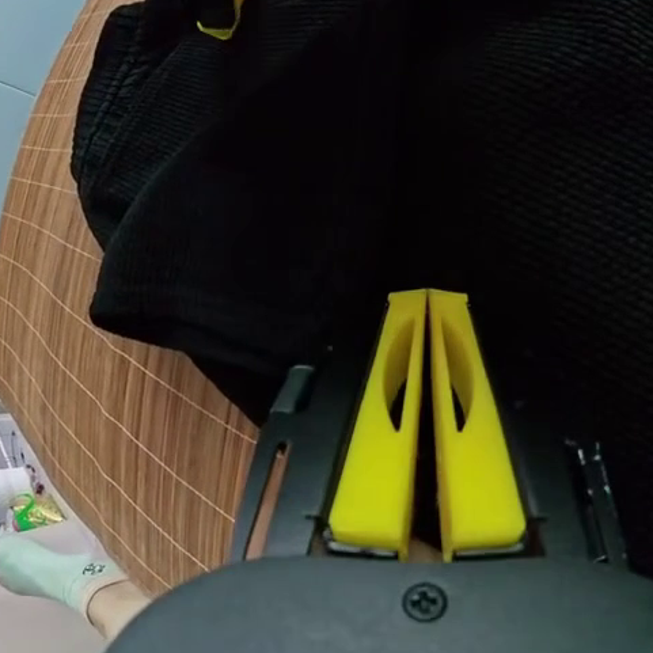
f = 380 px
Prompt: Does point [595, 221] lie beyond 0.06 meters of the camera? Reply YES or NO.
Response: YES

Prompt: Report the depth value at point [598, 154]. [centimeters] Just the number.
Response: 9.9

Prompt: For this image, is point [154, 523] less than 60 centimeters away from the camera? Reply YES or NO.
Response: YES

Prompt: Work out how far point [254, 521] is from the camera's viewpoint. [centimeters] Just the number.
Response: 7.1

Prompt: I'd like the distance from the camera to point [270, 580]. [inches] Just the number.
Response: 2.1

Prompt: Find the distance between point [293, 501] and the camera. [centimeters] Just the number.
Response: 7.0

